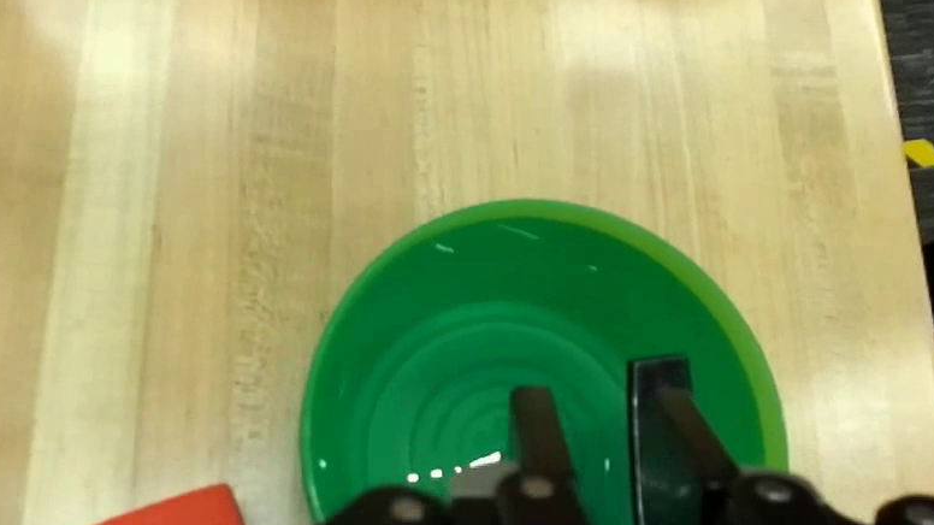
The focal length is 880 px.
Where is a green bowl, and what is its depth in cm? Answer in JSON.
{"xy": [527, 293], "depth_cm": 25.4}
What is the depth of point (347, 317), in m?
0.215
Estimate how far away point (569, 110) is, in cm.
30.4
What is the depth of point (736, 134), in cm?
31.3
